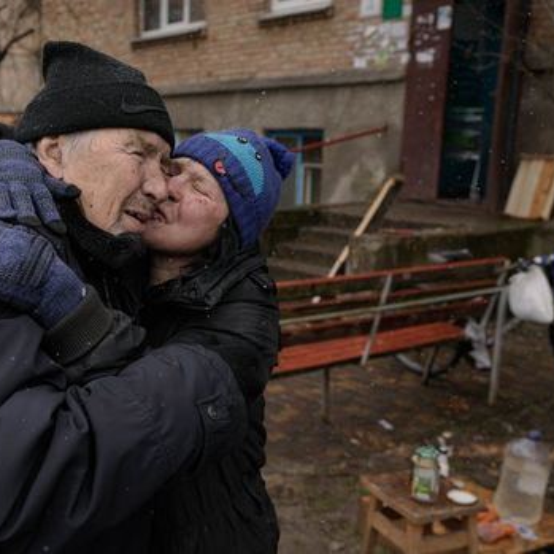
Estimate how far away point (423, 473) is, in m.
3.145
